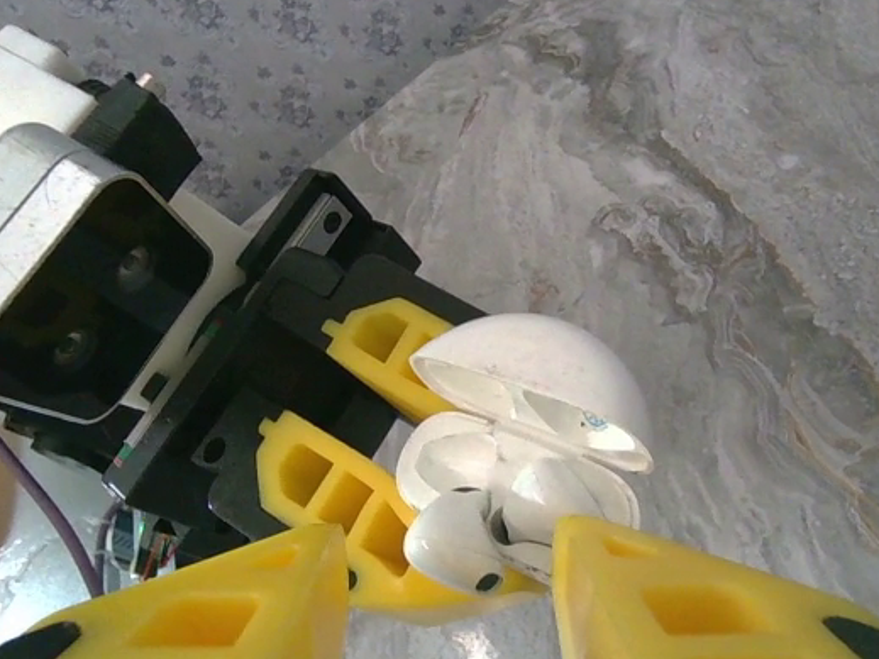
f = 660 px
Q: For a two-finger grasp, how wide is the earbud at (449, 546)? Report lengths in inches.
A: Around 0.6 inches
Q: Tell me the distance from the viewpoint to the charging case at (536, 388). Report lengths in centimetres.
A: Around 10.4 centimetres
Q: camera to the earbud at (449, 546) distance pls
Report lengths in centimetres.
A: Around 10.5 centimetres
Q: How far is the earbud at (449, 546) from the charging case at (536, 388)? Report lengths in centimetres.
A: Around 2.9 centimetres
